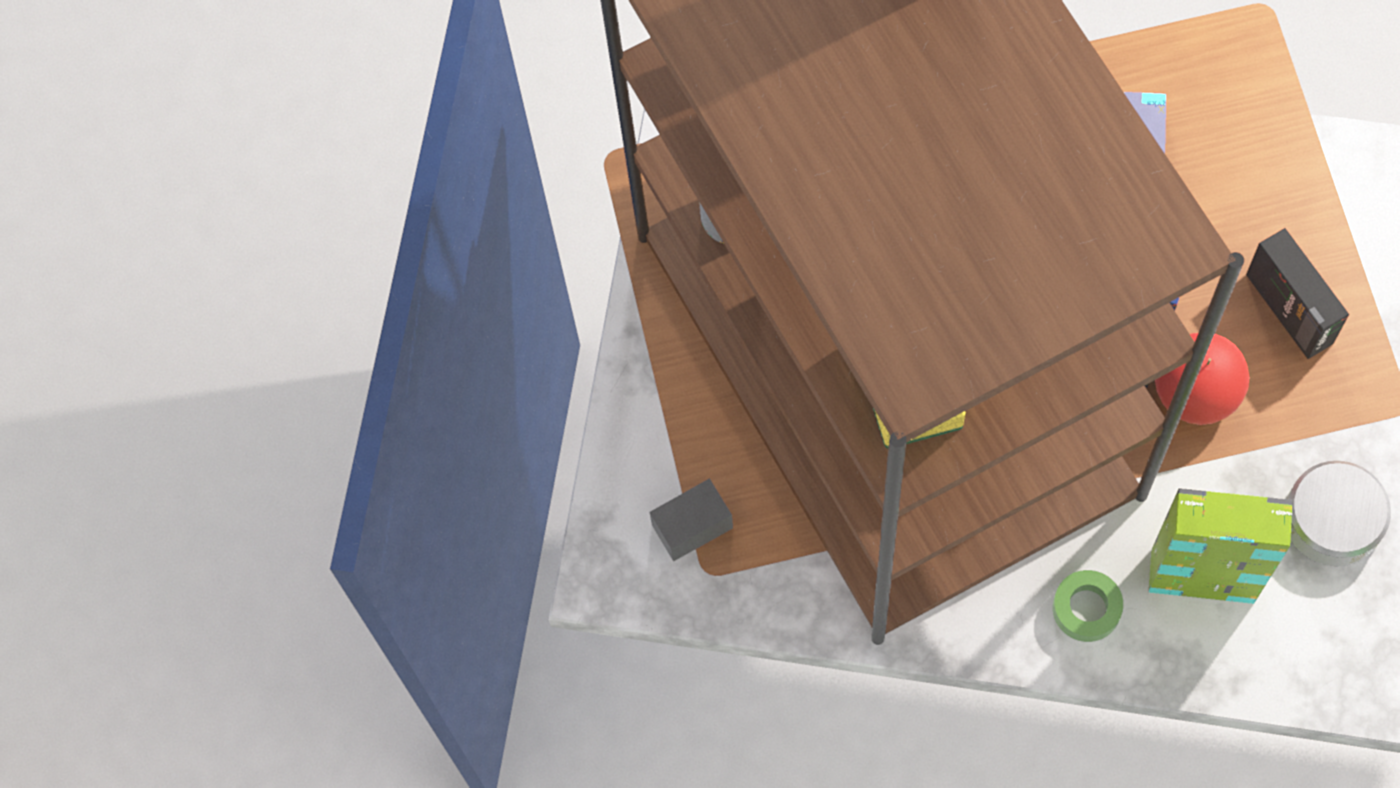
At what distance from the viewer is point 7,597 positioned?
125.04 inches

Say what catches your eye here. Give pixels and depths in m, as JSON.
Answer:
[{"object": "box", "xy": [1219, 545], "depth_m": 2.043}, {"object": "block", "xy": [691, 519], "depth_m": 2.189}]

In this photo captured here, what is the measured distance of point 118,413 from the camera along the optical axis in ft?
10.665

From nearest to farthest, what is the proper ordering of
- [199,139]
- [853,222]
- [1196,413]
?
1. [853,222]
2. [1196,413]
3. [199,139]

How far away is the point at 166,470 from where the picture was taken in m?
3.223

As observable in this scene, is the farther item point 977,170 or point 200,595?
point 200,595

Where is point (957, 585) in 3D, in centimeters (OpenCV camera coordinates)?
(21.6, 16.1, 218.5)

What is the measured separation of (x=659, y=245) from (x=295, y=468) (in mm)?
1053

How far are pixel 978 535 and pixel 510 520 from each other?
82.8 centimetres

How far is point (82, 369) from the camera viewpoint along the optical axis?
3273 millimetres

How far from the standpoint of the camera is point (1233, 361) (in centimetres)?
218.8

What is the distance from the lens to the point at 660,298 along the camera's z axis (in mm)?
2300

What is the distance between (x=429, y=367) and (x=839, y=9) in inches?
26.12

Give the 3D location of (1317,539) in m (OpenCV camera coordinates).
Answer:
(0.514, 0.121, 2.167)

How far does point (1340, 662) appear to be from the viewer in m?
2.167

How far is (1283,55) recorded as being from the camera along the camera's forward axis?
2355 millimetres

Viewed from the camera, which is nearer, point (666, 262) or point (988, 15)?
point (988, 15)

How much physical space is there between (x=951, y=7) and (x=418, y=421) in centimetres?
72.0
